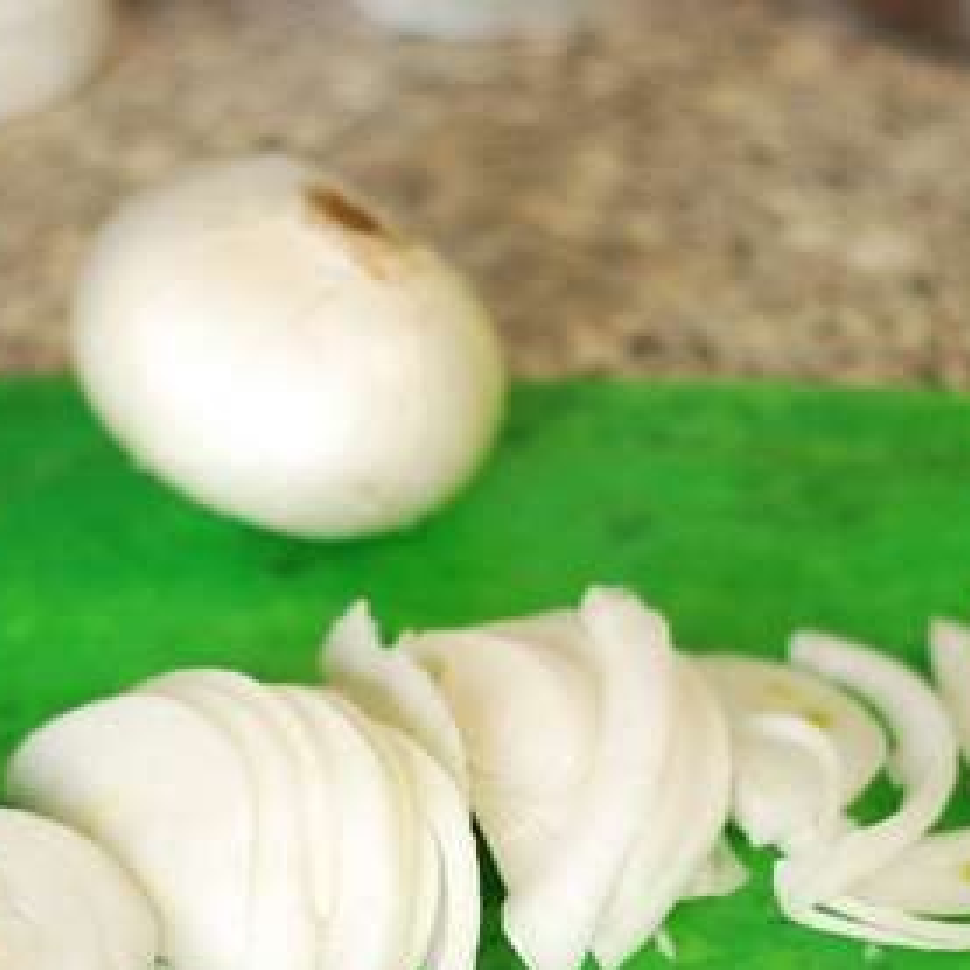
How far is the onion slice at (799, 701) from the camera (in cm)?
68.8
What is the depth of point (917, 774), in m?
0.683
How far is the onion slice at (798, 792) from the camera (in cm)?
67.2
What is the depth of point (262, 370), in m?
0.705
